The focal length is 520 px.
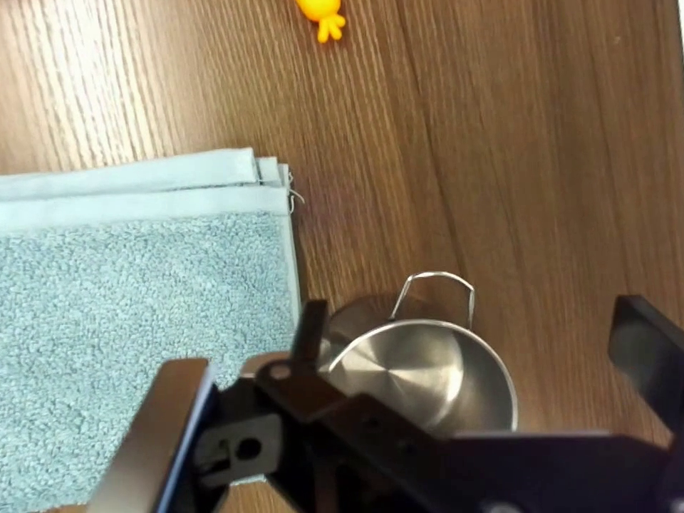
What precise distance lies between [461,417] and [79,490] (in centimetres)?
19.7

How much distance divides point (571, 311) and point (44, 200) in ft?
0.904

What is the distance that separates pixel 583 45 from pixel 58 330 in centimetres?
30.2

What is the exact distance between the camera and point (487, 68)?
269 millimetres

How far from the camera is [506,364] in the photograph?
0.292 meters

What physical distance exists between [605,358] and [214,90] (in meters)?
0.261

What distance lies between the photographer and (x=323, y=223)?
0.895ft

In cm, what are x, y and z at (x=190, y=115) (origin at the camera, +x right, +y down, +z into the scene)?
(-7.3, -6.9, 26.3)

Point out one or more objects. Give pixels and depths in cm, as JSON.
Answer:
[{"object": "brown counter", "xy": [553, 178], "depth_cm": 27.7}, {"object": "silver pot", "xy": [419, 370], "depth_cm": 27.2}, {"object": "folded blue towel", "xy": [111, 299], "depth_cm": 26.2}]

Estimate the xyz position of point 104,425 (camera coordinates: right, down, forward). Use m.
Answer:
(-0.118, 0.084, 0.271)

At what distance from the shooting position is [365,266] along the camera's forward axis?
0.912 feet

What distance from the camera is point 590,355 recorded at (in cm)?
29.5

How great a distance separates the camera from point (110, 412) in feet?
0.886

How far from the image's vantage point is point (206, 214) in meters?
0.262

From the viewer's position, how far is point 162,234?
0.857ft
